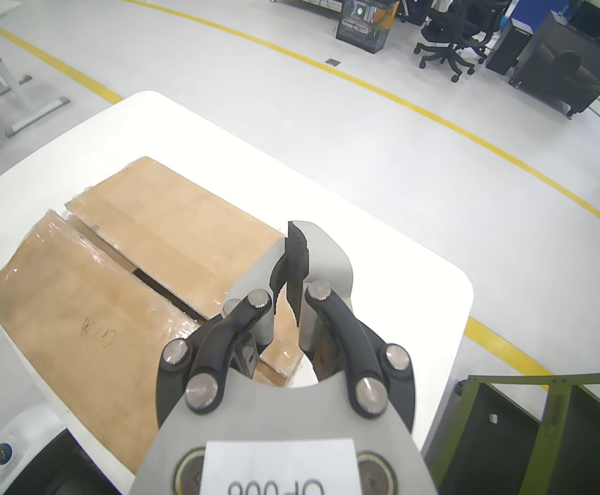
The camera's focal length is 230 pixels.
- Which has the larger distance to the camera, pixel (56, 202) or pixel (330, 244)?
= pixel (56, 202)
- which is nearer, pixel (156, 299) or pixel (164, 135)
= pixel (156, 299)
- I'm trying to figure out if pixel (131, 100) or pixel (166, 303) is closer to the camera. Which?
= pixel (166, 303)
